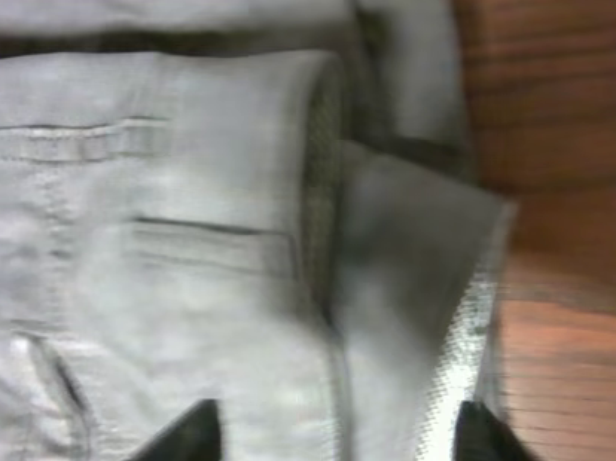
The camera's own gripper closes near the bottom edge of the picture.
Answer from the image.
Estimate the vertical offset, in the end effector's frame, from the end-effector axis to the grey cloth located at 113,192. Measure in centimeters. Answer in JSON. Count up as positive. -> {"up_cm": 3.3}
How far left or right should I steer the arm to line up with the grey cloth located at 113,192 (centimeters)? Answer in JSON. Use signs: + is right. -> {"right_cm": -6.4}
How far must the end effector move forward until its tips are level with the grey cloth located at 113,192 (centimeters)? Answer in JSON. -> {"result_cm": 6.0}
